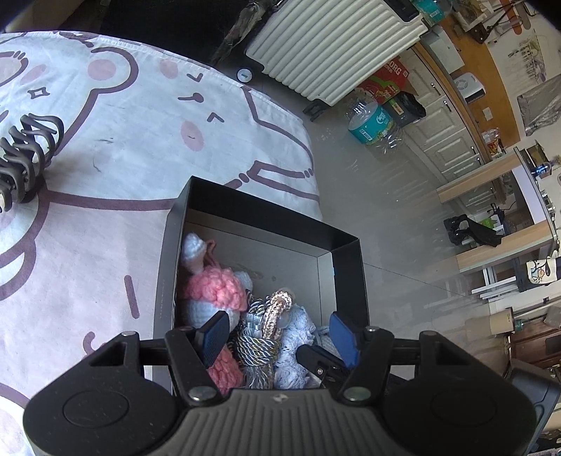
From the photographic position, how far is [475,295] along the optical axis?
161.0 cm

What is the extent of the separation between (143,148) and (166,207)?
0.08 meters

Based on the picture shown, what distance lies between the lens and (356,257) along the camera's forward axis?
0.29 meters

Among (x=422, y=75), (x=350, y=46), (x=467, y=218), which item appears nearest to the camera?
(x=350, y=46)

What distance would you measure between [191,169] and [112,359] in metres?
0.23

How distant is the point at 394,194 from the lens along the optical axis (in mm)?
1026

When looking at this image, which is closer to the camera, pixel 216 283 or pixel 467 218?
pixel 216 283

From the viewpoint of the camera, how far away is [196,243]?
0.17 metres

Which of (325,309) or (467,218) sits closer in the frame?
(325,309)

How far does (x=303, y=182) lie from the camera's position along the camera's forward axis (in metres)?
0.38

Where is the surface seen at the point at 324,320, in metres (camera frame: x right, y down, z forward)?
(0.053, 0.076, 0.307)

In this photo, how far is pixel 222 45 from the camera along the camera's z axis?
51.3cm

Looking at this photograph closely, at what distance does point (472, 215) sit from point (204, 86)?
2845 millimetres

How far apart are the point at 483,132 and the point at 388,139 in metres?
1.96

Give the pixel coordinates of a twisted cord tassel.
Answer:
(258, 347)

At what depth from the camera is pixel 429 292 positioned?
98.1 cm

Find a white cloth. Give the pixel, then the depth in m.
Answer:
[123,147], 0.218 m

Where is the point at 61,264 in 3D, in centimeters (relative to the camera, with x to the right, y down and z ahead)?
(-17.7, 0.6, 15.7)

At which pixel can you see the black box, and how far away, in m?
(345, 242), 0.299 m

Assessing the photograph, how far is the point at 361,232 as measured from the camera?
75.9 cm
